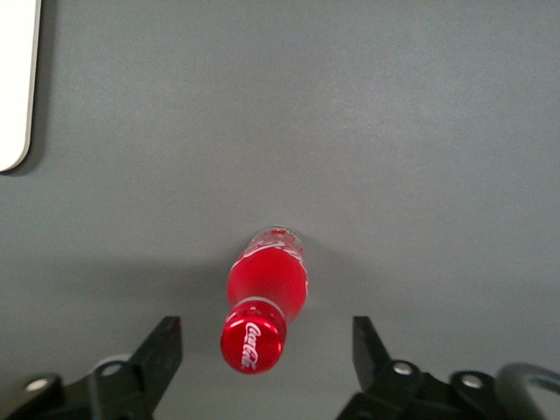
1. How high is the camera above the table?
approx. 314mm
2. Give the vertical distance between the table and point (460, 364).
approx. 0mm
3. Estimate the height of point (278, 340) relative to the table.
approx. 186mm
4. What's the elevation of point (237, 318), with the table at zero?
approx. 183mm
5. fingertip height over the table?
approx. 165mm
